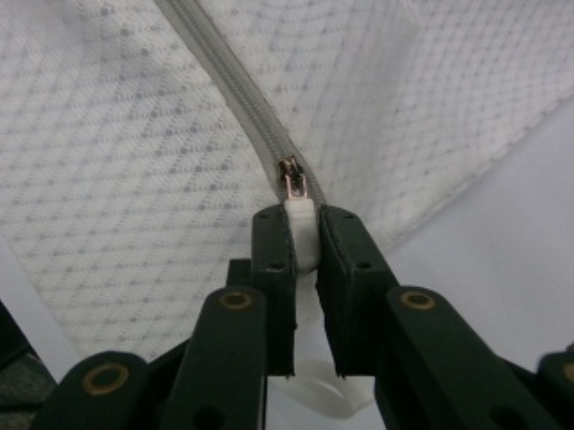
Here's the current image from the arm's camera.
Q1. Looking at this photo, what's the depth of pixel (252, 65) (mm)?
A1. 148 mm from the camera.

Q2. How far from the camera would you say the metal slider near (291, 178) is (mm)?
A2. Looks like 102 mm.

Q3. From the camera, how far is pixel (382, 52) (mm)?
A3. Estimated at 163 mm.

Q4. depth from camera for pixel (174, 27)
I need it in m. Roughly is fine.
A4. 0.13 m, roughly.

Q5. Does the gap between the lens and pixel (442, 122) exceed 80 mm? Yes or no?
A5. Yes.

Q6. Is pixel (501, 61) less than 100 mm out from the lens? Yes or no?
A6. No.

